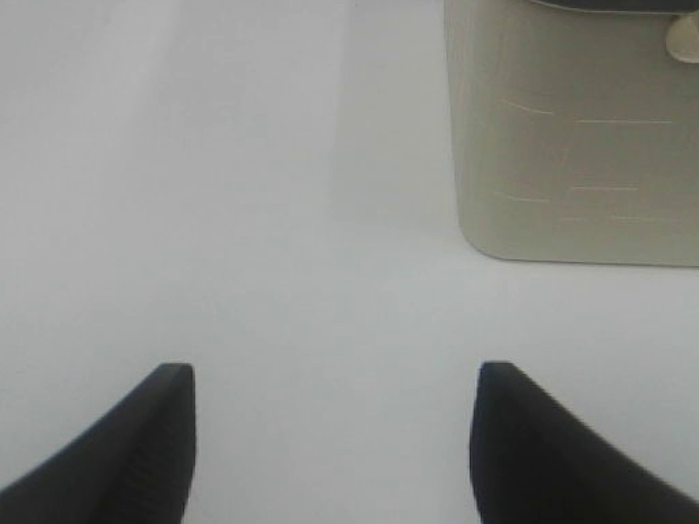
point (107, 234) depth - 18 inches
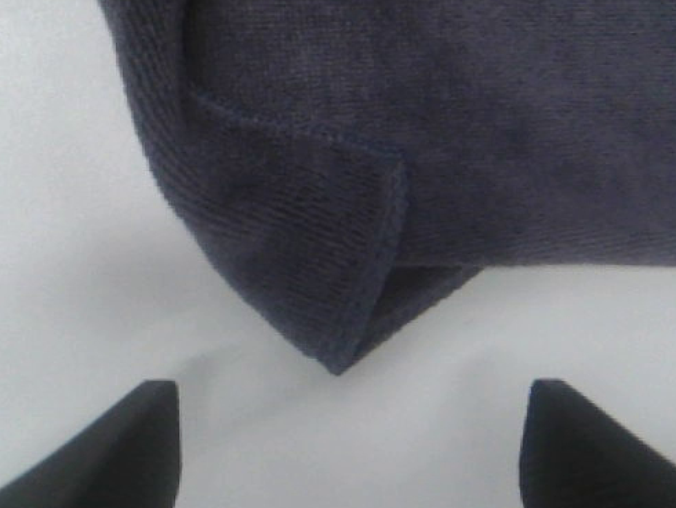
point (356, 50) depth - 6 inches
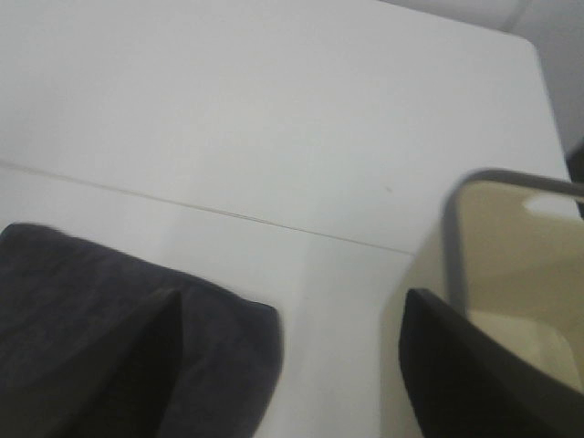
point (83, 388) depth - 3 inches
